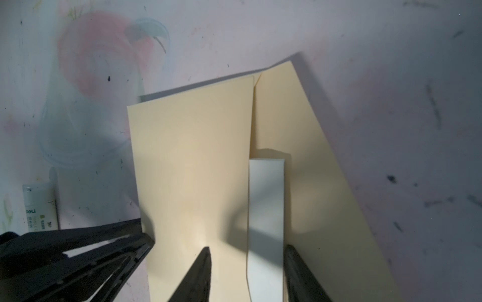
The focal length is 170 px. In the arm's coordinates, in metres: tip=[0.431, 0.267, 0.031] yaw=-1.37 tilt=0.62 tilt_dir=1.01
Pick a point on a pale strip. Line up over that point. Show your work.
Pale strip: at (266, 209)
Where the gripper would land: (247, 251)
Gap right in the image ≈ 0.012 m
Gap up in the image ≈ 0.025 m
Image right, in the arm's axes = (cos(yaw), sin(yaw)) = (cos(-1.37), sin(-1.37)) = (0.199, -0.980)
Image up, in the arm's axes = (-sin(yaw), cos(yaw)) = (0.980, 0.199)
Move = gap right * image right + gap up * image up = 0.012 * (0.199, -0.980) + 0.025 * (0.980, 0.199) = (0.027, -0.007) m
Goal = tip + move = (0.431, 0.267) + (0.027, -0.007) = (0.458, 0.260) m
Distance to move = sqrt(0.027^2 + (-0.007)^2) = 0.028 m
Lined up already (within 0.02 m)? 0.028 >= 0.02, so no
